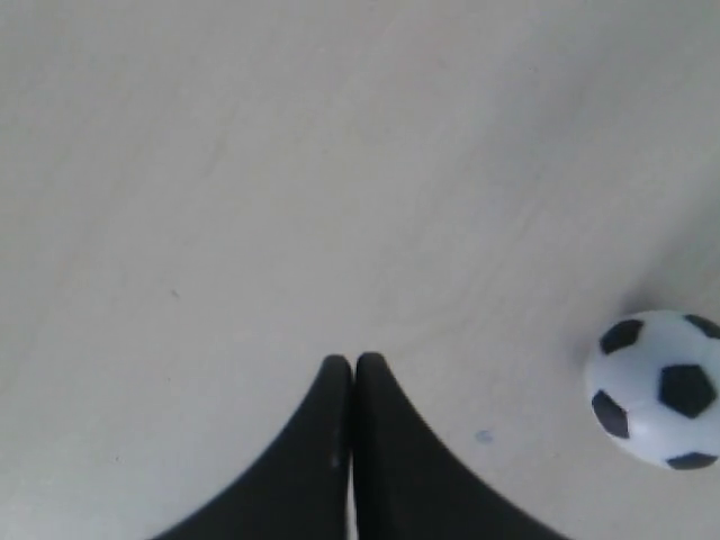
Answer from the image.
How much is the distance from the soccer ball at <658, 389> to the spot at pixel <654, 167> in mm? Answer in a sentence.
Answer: The 3D distance between the soccer ball at <658, 389> and the spot at pixel <654, 167> comes to 53 mm.
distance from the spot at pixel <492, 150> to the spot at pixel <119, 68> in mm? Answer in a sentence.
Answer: The direct distance between the spot at pixel <492, 150> and the spot at pixel <119, 68> works out to 93 mm.
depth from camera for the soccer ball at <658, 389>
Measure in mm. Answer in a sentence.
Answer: Relative to the camera, the soccer ball at <658, 389> sits at a depth of 116 mm.
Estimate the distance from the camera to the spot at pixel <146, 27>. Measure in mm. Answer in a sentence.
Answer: The picture puts the spot at pixel <146, 27> at a depth of 134 mm.
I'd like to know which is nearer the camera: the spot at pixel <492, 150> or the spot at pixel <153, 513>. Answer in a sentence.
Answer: Of the spot at pixel <492, 150> and the spot at pixel <153, 513>, the camera is closer to the spot at pixel <492, 150>.
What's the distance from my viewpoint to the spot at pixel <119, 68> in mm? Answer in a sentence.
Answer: In this image, the depth of the spot at pixel <119, 68> is roughly 137 mm.
